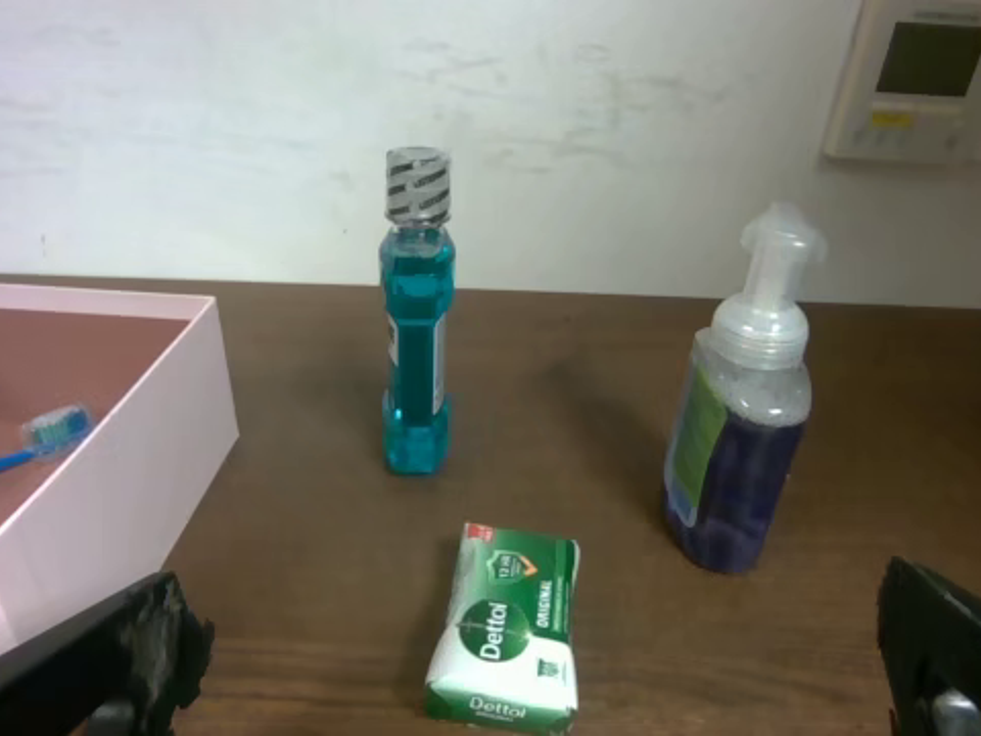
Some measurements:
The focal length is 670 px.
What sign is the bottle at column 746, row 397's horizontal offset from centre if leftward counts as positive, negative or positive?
negative
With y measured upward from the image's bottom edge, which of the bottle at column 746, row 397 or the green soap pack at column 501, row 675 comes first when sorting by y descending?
the bottle
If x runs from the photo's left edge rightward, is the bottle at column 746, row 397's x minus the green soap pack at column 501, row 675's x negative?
no
